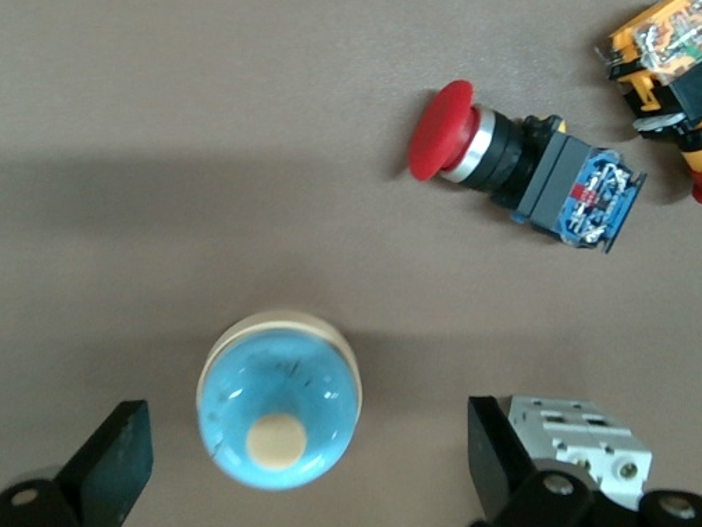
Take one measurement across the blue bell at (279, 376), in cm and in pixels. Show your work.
Actual size ≈ 6.4 cm
Edge pixels: (279, 310), (279, 490)
Size in the image = 490 - 310 = 180 px
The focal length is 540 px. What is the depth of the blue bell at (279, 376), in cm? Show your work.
Distance = focal length * actual size / size in the image = 540 * 6.4 / 180 = 19.2 cm
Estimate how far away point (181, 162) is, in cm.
20.6
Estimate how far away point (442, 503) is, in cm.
23.5
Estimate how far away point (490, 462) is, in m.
0.124
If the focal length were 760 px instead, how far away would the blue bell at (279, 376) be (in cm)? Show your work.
Distance = focal length * actual size / size in the image = 760 * 6.4 / 180 = 27.0 cm
